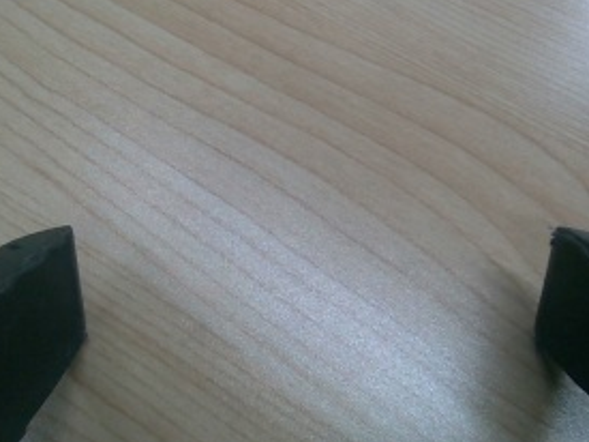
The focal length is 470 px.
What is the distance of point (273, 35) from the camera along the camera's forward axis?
0.133 m

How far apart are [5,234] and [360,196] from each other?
8.3 cm

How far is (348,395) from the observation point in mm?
94

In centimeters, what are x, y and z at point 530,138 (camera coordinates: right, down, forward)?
(6.0, -2.1, 12.2)

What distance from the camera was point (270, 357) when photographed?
96 mm

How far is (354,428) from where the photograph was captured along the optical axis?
0.091 meters

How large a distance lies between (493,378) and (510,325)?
12mm

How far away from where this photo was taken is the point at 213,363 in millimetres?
95

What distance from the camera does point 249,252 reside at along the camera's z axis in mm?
105

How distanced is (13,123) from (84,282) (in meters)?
0.050

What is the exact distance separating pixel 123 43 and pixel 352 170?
7.5 cm

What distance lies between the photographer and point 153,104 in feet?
0.396

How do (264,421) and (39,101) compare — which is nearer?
(264,421)

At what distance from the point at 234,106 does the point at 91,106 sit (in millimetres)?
38

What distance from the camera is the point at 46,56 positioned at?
0.413ft

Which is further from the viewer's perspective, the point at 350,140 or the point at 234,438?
the point at 350,140

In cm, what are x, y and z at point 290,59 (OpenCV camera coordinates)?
(-0.1, -4.5, 13.0)

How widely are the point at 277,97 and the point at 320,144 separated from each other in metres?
0.018

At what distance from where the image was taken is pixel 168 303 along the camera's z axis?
0.099 m

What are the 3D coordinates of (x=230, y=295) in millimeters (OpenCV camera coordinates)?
(-14, 16, 101)

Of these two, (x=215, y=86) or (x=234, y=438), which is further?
(x=215, y=86)
